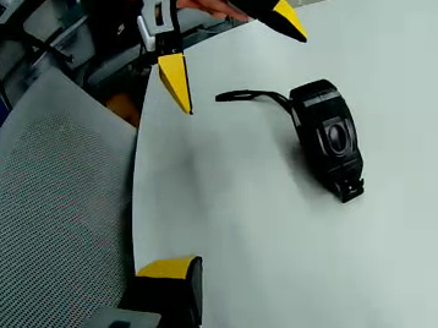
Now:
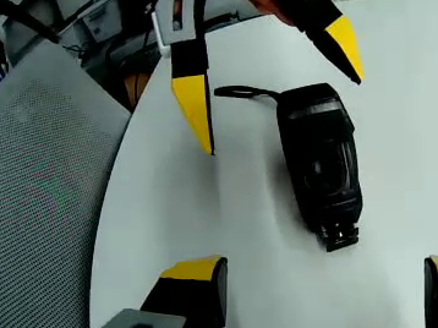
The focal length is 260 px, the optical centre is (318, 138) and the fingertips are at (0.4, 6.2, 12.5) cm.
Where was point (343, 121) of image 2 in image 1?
[342, 104]
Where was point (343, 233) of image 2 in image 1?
[352, 185]
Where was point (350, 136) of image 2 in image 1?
[349, 114]
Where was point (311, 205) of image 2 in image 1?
[326, 168]
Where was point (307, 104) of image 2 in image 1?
[314, 95]
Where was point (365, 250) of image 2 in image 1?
[369, 205]
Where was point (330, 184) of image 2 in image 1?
[339, 150]
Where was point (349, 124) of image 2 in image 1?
[346, 106]
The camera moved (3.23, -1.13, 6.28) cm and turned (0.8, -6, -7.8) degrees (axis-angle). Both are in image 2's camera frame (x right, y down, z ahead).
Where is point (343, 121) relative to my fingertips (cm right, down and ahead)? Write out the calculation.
Match in image 1: (342, 104)
Lens distortion: small
Without the rotation = (342, 104) rotated by (-0.8, 6, 7.8) degrees = (374, 113)
Shift in x = 374 - 343 = 31 px
Pixels from centre = 374 - 318 = 56 px
Depth = (focal length * move right - pixels from centre * move ahead) / shift = (260 * 3.23 - 56 * 6.28) / 31 = (839.8 - 351.68) / 31 = 488.12 / 31 = 15.7 cm
Right of the camera = (x - centre x) * depth / focal length = (343 - 318) * 15.7 / 260 = 1.5 cm
Down from the camera = (y - centre y) * depth / focal length = (121 - 138) * 15.7 / 260 = -1.0 cm
From the fingertips = (right, down, depth) - fingertips = (1.5, -1.0, 15.7) - (0.4, 6.2, 12.5) = (1.1, -7.2, 3.2) cm
Between the fingers? no
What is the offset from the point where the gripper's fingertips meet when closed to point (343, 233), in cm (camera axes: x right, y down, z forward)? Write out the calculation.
Match in image 1: (352, 185)
Lens distortion: too large to triangulate
Depth: about 17.1 cm
Right of the camera: about 1.8 cm
Down from the camera: about 6.5 cm
From the fingertips = (right, down, depth) - fingertips = (1.8, 6.5, 17.1) - (0.4, 6.2, 12.5) = (1.4, 0.3, 4.6) cm
Between the fingers? no
